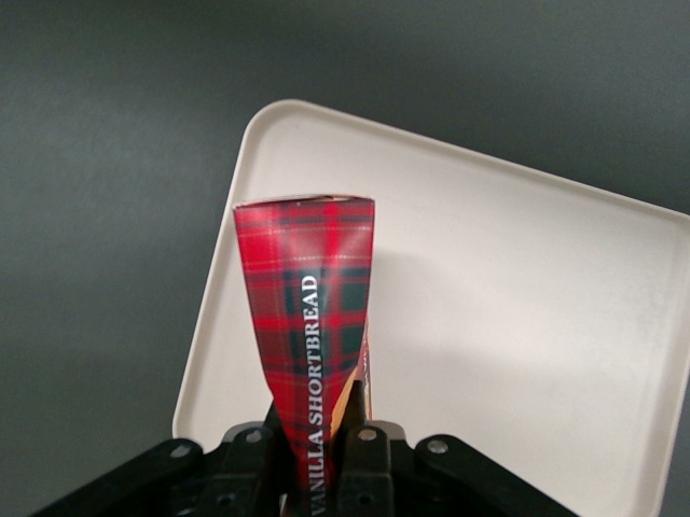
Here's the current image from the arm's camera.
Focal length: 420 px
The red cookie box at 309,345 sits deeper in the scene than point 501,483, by 2.9 cm.
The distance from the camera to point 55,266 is 28.2 cm.
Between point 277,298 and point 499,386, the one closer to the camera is point 277,298.
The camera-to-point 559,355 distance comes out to 33.0 cm.
